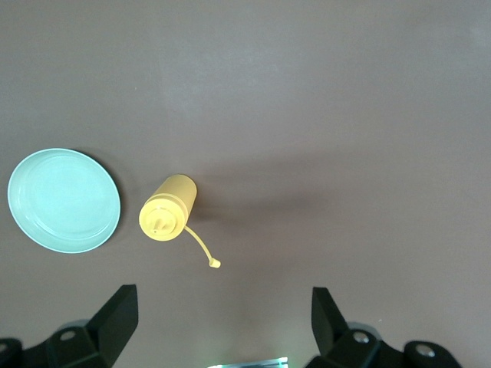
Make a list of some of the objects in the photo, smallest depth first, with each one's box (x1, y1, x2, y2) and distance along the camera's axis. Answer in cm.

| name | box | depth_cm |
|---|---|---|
| yellow squeeze bottle | [139, 174, 221, 268] | 39.4 |
| light blue plate | [8, 149, 120, 253] | 55.3 |

